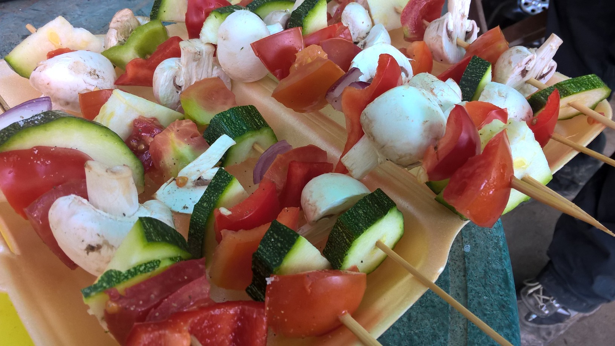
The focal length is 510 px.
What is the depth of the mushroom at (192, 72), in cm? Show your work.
Edge pixels: (154, 98), (223, 71)
True size ~ 5.0 cm
Size in the image = sqrt((223 - 154)**2 + (98 - 71)**2) = 74 px
Depth = focal length * true size / size in the image = 510 * 5.0 / 74 = 34.5 cm
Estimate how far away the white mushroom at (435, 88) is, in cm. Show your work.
Edge pixels: (419, 73), (457, 104)
True size ~ 2.9 cm
Size in the image = sqrt((457 - 419)**2 + (104 - 73)**2) = 49 px
Depth = focal length * true size / size in the image = 510 * 2.9 / 49 = 30.2 cm
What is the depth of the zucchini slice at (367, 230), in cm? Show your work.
Edge pixels: (395, 203), (333, 267)
True size ~ 4.4 cm
Size in the image = sqrt((395 - 333)**2 + (267 - 203)**2) = 89 px
Depth = focal length * true size / size in the image = 510 * 4.4 / 89 = 25.2 cm
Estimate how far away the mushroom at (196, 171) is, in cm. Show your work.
Edge pixels: (222, 134), (173, 211)
True size ~ 4.3 cm
Size in the image = sqrt((222 - 173)**2 + (211 - 134)**2) = 91 px
Depth = focal length * true size / size in the image = 510 * 4.3 / 91 = 24.1 cm
